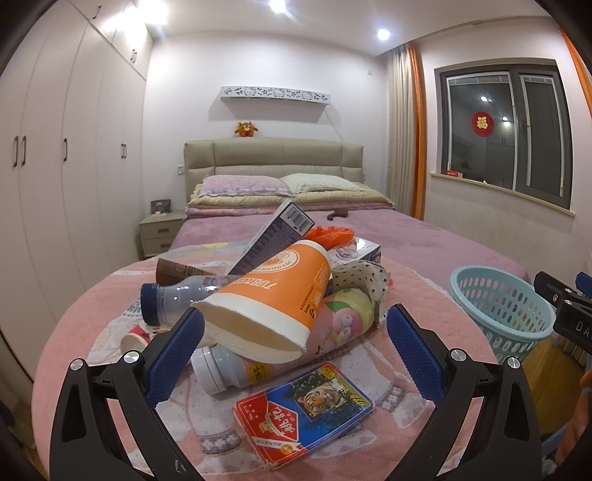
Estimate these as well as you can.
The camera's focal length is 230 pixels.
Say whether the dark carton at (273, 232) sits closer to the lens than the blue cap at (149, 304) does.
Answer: No.
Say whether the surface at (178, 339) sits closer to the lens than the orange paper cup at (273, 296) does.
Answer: Yes.
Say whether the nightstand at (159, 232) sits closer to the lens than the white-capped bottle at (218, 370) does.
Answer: No.
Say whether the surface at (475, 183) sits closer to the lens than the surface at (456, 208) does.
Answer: Yes.
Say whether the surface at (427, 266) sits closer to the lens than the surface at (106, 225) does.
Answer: Yes.
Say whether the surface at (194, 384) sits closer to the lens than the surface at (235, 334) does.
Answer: No.
